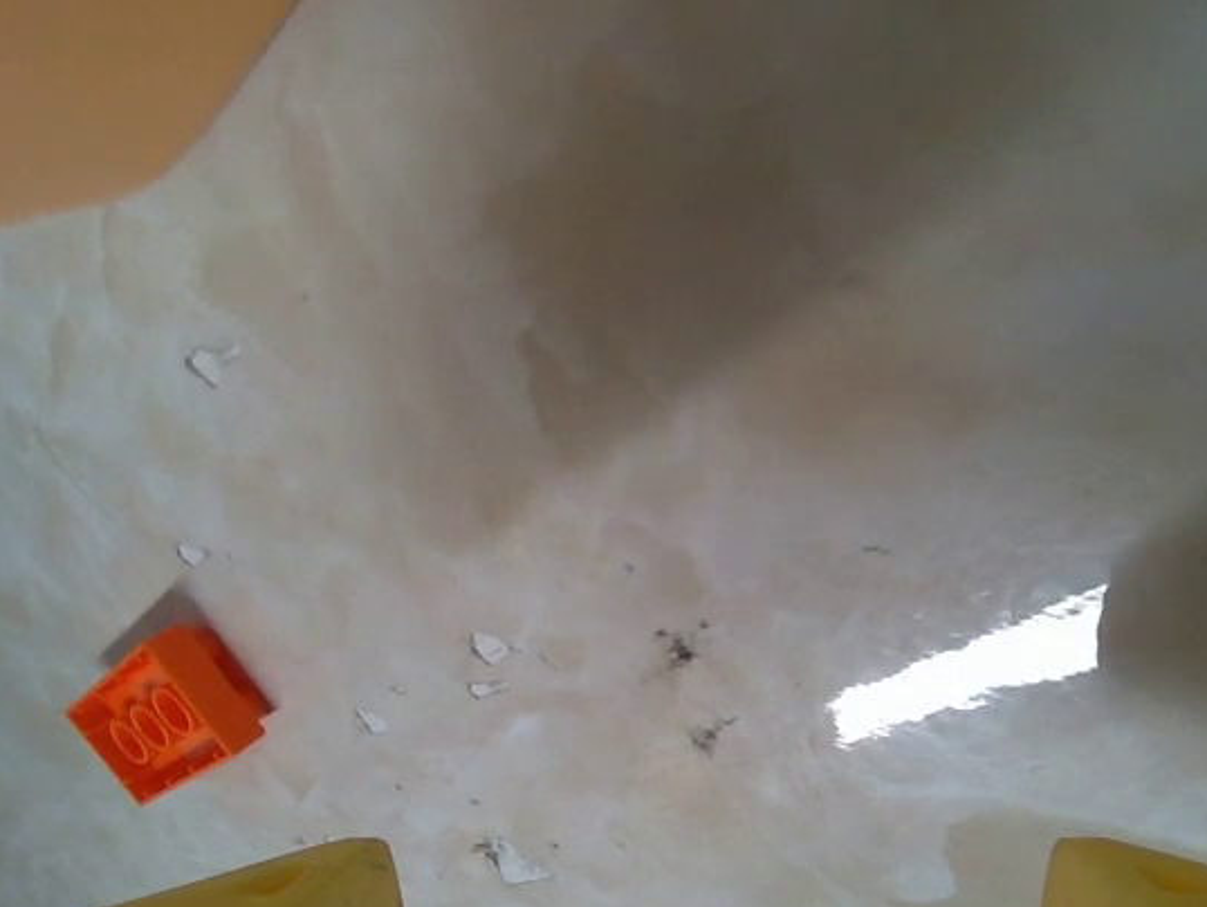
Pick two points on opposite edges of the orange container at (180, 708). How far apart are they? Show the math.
Physical size: about 3.1 cm
Edges: (127, 658), (214, 763)
Apparent size = sqrt((214 - 127)^2 + (763 - 658)^2) = 136 px
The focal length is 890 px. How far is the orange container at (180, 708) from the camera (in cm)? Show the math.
Depth = focal length * physical size / apparent size = 890 * 3.1 / 136 = 20.3 cm
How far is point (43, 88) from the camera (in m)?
0.093
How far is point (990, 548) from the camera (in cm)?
10.7
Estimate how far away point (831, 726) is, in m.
0.131
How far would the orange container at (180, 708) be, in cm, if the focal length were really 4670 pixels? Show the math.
Depth = focal length * physical size / apparent size = 4670 * 3.1 / 136 = 106.4 cm
